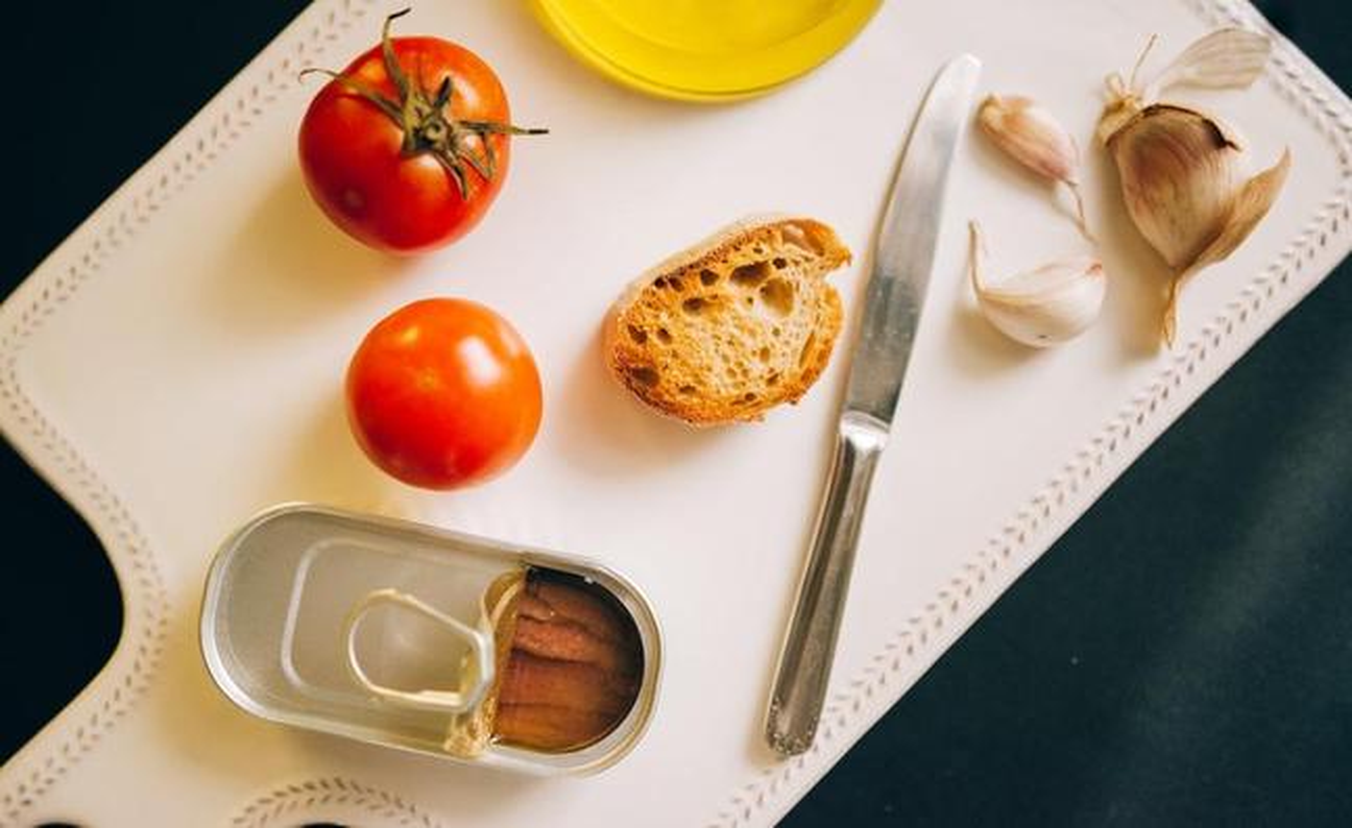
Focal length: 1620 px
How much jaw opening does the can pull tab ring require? 2.4 cm.
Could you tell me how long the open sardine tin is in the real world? 11.3 cm.
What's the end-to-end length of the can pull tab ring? 3.7 cm.
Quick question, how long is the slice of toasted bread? 6.6 cm.
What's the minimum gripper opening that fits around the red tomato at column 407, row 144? 5.2 cm.
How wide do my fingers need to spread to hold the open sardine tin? 5.3 cm.
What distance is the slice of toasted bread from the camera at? 41.3 cm.
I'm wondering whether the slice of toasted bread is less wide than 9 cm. Yes.
